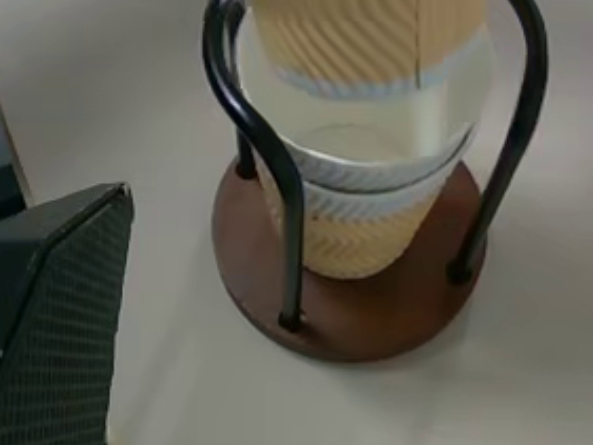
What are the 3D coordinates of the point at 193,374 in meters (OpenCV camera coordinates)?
(-0.037, 0.054, 0.305)

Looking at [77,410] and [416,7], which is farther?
[416,7]

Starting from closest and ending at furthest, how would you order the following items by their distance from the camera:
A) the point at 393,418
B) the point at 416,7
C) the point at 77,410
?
the point at 77,410 < the point at 416,7 < the point at 393,418

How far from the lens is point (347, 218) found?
0.243 m

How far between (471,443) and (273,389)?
0.071 m

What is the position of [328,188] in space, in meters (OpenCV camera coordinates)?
(0.009, -0.009, 0.225)

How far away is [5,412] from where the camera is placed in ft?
0.218

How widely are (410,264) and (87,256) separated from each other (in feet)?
0.764

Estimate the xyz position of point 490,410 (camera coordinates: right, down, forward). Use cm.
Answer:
(6.8, 6.5, 30.1)

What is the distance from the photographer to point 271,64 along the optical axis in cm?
20.5

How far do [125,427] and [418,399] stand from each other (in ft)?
0.336

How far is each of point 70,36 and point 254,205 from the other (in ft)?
0.393

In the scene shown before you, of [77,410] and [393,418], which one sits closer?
[77,410]

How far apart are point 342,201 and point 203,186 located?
115 mm

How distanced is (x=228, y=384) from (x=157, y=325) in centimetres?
3.4

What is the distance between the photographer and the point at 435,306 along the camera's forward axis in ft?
1.006

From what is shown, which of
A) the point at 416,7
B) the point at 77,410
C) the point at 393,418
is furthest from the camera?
the point at 393,418

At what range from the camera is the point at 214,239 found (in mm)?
319

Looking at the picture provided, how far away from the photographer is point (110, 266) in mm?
98

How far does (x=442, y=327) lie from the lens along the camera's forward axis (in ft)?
0.998

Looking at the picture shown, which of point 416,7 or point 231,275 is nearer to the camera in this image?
point 416,7

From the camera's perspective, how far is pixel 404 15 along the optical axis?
0.177m

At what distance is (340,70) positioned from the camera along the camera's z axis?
0.190m
